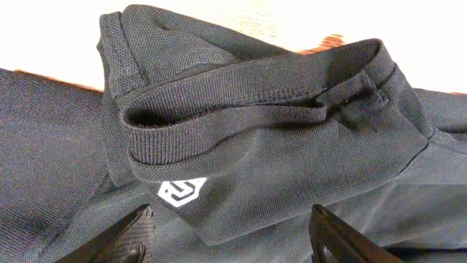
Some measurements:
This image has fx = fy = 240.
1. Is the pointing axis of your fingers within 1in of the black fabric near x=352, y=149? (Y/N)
N
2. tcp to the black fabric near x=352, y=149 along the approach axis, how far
6.0cm
